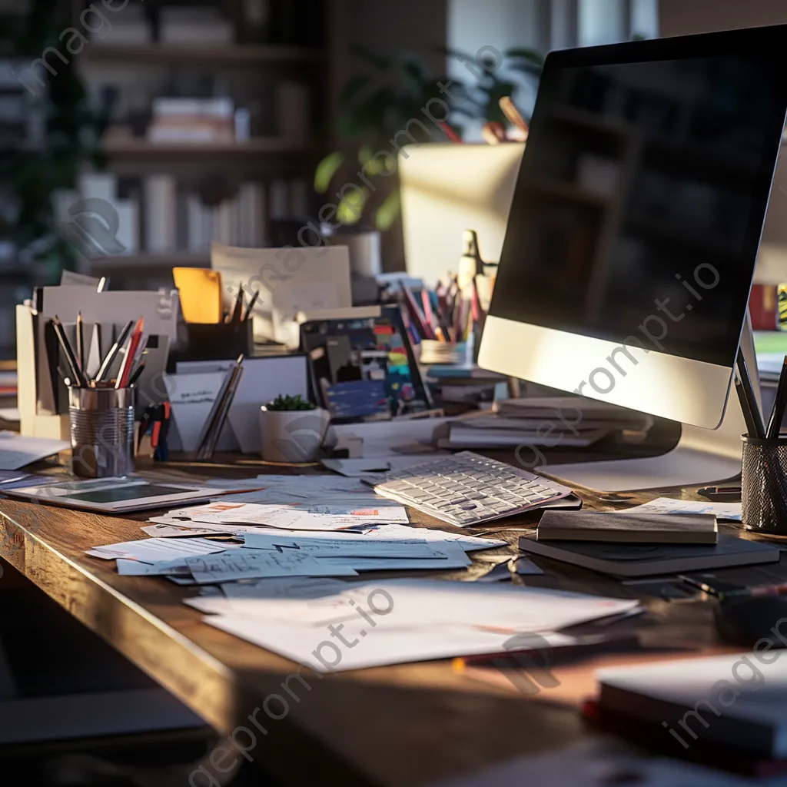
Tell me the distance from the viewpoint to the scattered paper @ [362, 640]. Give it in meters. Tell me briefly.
Close to 1.27 meters.

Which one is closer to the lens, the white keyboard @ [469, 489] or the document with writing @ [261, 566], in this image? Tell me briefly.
Looks like the document with writing.

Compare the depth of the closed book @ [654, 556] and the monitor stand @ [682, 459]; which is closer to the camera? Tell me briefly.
The closed book, I think.

